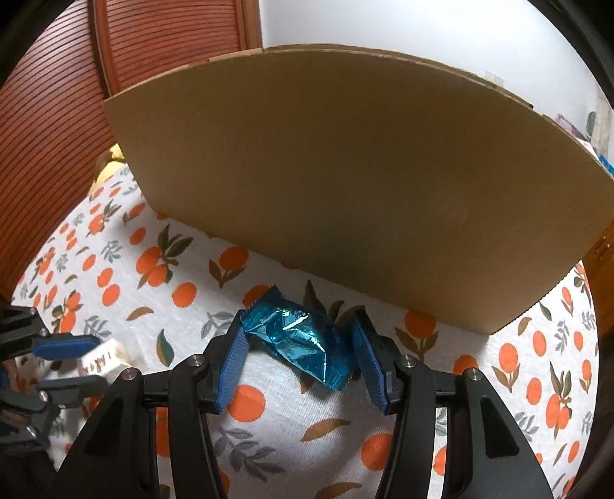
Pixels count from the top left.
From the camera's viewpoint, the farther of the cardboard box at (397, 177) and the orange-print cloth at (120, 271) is the orange-print cloth.
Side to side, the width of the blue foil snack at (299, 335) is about 28 mm.
